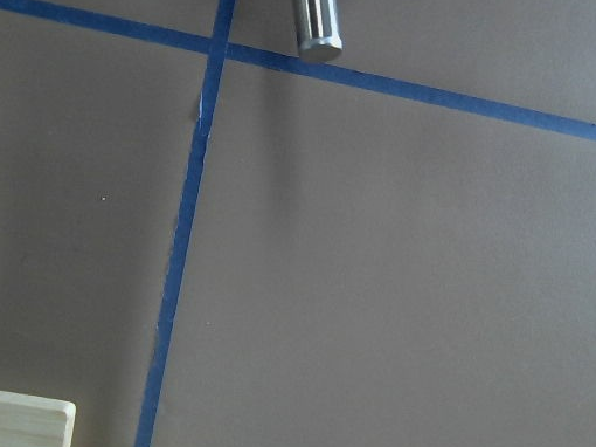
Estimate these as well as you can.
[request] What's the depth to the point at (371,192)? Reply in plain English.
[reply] In camera coordinates, the point at (371,192) has a depth of 13.7in.
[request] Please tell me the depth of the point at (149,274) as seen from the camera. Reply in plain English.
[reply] From the viewpoint of this photo, the point at (149,274) is 13.3in away.
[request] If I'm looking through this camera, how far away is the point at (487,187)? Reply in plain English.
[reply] The camera sees the point at (487,187) at a depth of 13.9in.
